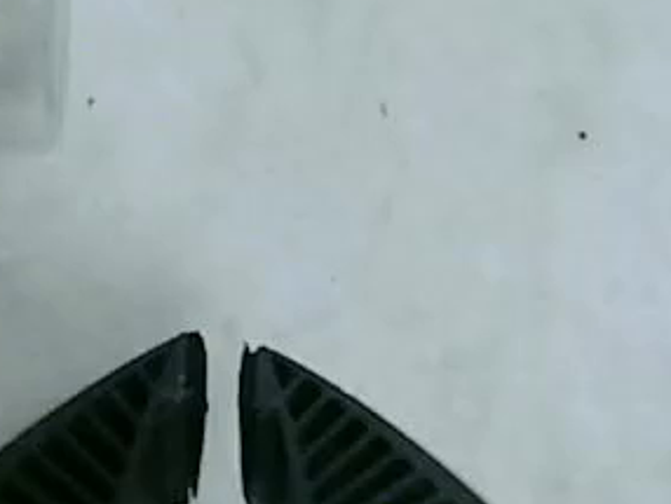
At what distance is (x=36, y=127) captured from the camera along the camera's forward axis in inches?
5.70

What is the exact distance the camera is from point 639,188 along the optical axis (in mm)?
175

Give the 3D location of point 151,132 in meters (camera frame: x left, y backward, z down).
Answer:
(0.027, -0.151, -0.017)

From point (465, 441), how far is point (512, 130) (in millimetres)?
50

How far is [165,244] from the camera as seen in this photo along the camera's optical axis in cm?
15.2

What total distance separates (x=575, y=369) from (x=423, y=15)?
0.200 feet

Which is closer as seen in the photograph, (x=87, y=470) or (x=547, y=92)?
(x=87, y=470)

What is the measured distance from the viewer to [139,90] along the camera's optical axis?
0.495 feet

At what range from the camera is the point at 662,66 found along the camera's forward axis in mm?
176

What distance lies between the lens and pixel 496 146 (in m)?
0.168

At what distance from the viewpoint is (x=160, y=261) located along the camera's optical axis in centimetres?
15.1

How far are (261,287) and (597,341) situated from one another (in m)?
0.056

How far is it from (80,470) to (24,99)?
0.056m

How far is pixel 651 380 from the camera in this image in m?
0.175

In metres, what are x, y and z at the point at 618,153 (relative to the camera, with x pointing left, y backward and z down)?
(-0.046, -0.174, -0.016)

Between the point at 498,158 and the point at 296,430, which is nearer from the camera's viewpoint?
the point at 296,430

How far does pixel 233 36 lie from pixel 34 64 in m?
0.029

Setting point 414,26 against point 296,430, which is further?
point 414,26

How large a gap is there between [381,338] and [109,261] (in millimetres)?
43

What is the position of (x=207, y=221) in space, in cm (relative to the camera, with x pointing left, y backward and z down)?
(1.9, -15.4, -0.4)

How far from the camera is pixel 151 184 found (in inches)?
5.96
